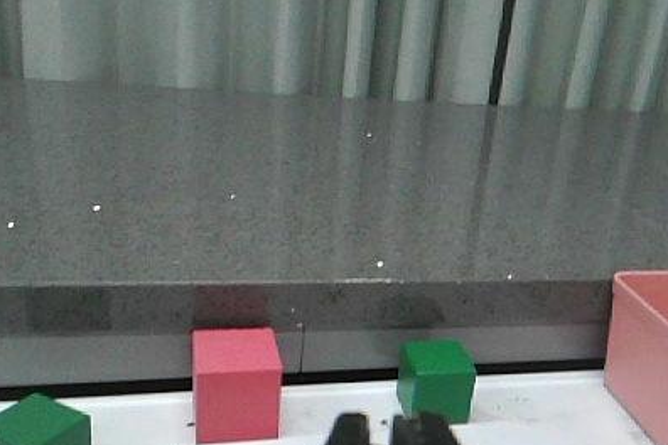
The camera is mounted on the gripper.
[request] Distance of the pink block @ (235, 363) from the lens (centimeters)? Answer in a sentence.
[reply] The pink block @ (235, 363) sits 58.1 cm from the camera.
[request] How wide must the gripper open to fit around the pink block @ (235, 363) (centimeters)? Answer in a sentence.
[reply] A grasp on the pink block @ (235, 363) requires a jaw opening of about 5.9 cm.
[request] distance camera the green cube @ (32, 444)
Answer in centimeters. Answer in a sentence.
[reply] Seen from the camera, the green cube @ (32, 444) lies at a depth of 49.8 cm.
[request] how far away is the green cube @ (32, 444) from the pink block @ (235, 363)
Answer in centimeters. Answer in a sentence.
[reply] The distance of the pink block @ (235, 363) from the green cube @ (32, 444) is about 13.9 cm.
